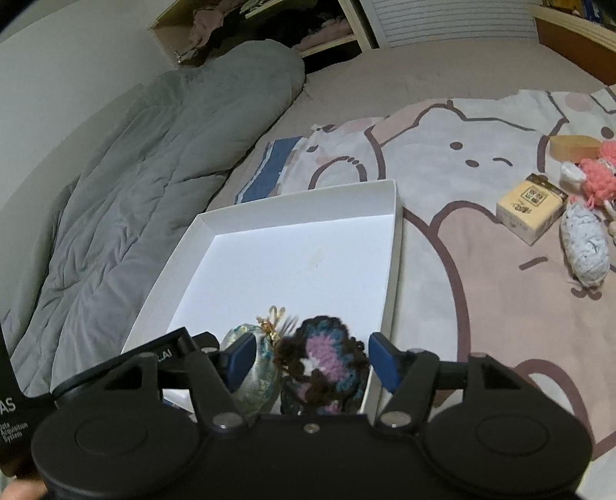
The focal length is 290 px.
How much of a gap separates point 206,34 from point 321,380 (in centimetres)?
130.3

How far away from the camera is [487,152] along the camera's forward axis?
1.023 ft

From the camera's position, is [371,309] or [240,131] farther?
[240,131]

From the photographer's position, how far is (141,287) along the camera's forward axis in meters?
0.419

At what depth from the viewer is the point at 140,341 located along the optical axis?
0.330 metres

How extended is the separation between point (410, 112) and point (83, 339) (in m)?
0.671

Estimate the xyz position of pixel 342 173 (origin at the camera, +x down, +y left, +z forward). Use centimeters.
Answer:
(-14.4, -4.3, 42.2)

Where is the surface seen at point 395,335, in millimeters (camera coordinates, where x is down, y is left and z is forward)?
(59, -71, 240)

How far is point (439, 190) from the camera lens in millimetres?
311

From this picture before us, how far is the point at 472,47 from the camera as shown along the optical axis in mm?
587

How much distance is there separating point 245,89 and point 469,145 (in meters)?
0.695

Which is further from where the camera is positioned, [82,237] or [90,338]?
[82,237]

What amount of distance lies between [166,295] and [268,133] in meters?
0.513

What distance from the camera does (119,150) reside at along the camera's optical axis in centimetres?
63.0

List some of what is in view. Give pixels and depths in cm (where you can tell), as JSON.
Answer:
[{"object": "tan wooden block", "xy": [574, 148]}, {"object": "brocade pouch", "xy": [252, 369]}, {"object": "small yellow carton", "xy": [531, 208], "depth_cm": 21.5}, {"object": "pink knitted toy", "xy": [597, 177]}, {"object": "crochet pouch", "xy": [325, 364], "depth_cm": 18.3}, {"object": "bedsheet", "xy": [443, 162], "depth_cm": 33.6}]

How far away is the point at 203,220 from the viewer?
1.443ft

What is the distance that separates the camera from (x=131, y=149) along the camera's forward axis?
0.642m

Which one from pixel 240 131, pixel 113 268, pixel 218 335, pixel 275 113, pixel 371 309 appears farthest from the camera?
pixel 275 113
